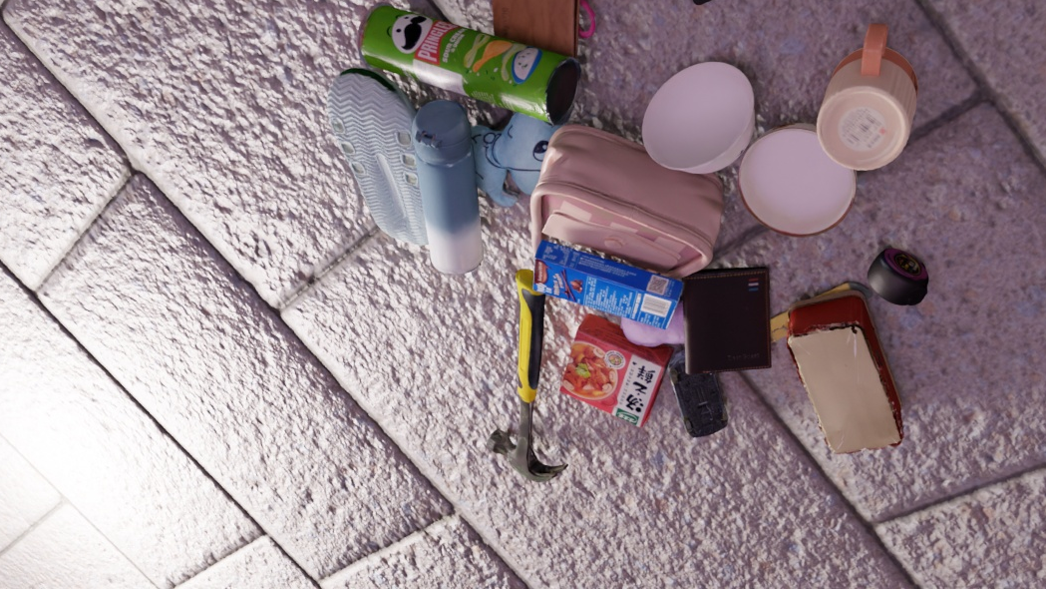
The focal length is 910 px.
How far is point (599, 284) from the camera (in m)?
0.973
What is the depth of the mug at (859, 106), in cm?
81.7
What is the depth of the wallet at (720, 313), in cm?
101.1
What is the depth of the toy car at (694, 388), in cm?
107.6
